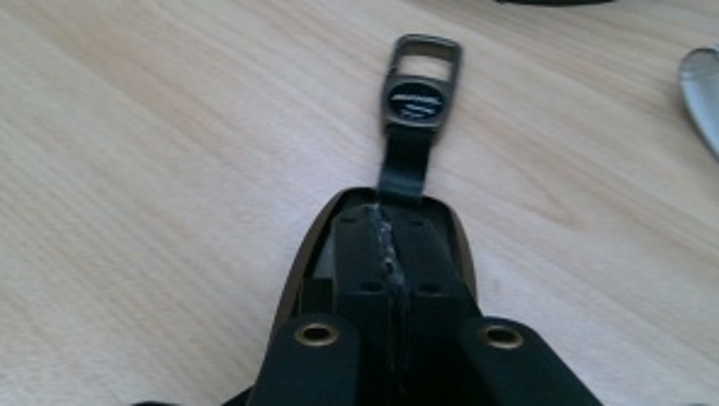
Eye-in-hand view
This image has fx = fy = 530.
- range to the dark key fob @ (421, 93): 154 millimeters
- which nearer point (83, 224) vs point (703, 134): point (83, 224)
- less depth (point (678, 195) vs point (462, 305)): point (462, 305)
